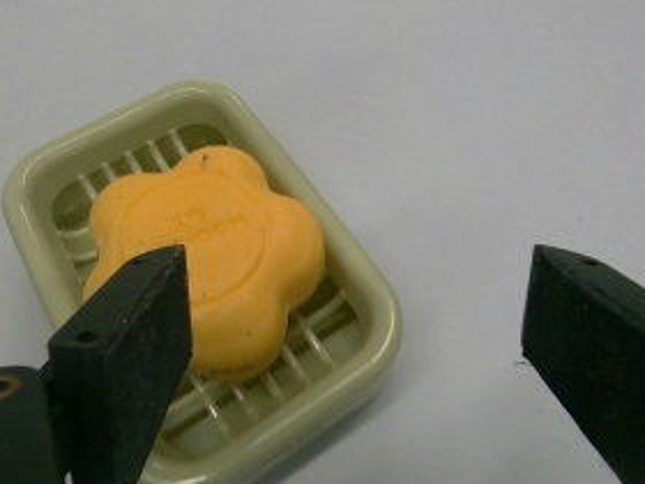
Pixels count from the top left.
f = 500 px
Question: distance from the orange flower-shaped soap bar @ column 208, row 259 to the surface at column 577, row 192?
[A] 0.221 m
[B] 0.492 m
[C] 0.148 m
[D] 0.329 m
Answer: [C] 0.148 m

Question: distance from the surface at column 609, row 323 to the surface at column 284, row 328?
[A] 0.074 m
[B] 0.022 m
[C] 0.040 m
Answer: [A] 0.074 m

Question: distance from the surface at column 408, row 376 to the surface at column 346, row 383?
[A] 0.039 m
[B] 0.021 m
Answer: [A] 0.039 m

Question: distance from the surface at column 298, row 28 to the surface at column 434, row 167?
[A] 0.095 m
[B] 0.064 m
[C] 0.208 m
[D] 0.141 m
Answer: [A] 0.095 m

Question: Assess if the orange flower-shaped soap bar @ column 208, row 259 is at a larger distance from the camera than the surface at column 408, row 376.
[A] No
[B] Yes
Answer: [A] No

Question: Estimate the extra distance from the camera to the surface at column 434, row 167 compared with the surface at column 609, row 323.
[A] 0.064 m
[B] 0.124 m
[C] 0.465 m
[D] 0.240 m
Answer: [B] 0.124 m

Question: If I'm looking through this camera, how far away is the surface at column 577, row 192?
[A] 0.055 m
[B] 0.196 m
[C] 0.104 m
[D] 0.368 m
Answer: [B] 0.196 m

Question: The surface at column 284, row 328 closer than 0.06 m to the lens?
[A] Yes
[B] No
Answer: [B] No

